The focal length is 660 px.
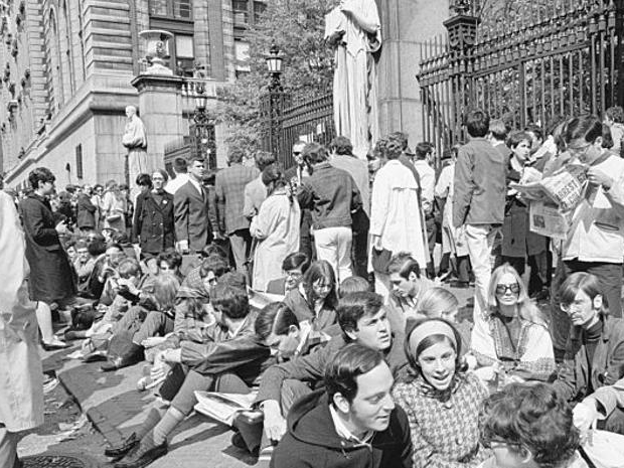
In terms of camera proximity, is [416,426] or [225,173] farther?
[225,173]

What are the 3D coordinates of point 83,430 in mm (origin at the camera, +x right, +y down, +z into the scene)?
(-2051, 1789, 6247)

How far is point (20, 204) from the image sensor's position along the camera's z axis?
913 cm

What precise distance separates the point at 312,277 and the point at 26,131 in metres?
54.8

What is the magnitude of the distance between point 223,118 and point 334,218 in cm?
2121

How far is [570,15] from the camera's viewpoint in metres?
8.47

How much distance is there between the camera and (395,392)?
11.3 feet

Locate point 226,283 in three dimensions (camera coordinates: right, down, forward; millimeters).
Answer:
(-730, 440, 5950)

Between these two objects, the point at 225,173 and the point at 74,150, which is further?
the point at 74,150

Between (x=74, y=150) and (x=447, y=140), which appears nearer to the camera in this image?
(x=447, y=140)

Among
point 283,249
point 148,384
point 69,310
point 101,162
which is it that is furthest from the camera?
point 101,162

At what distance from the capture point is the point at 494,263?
755 centimetres

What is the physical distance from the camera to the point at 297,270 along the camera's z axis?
604cm

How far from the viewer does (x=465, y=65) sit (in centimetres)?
1043

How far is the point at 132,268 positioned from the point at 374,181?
3.93m

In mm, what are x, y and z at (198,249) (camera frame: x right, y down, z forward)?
(-1825, 262, 11232)

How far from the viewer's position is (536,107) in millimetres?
10228

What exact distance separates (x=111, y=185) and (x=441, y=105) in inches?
497

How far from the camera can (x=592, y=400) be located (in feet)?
11.4

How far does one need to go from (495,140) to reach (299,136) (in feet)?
26.3

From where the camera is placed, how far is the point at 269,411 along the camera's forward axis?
4.14 metres

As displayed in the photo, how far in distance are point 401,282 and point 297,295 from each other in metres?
0.87

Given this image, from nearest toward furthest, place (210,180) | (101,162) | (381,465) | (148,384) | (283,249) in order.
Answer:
(381,465)
(148,384)
(283,249)
(210,180)
(101,162)
